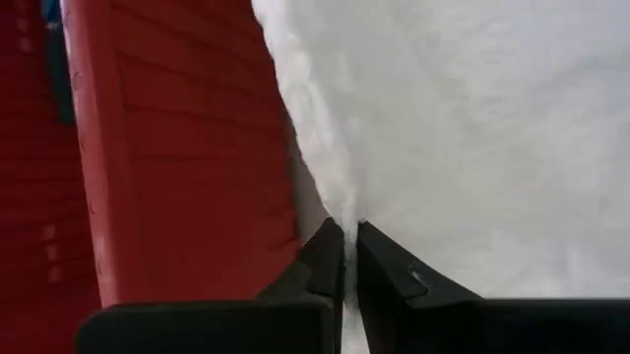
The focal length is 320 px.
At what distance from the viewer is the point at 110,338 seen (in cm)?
3.6

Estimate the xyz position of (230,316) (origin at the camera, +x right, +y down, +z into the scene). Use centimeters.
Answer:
(-1.0, 1.5, 3.5)

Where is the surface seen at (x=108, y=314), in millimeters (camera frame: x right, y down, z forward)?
(-23, 15, 35)

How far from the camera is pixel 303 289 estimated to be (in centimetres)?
6.1

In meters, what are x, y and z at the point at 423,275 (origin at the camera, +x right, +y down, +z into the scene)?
(0.022, 0.020, 0.066)

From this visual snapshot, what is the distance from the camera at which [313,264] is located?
7.2 centimetres

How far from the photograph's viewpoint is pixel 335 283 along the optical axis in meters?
0.07

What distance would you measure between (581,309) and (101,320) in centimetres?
5.3

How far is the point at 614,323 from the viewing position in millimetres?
35

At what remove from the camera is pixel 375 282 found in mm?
74

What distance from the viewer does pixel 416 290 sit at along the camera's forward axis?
60 mm

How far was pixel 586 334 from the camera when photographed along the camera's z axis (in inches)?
1.39

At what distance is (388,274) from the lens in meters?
0.07
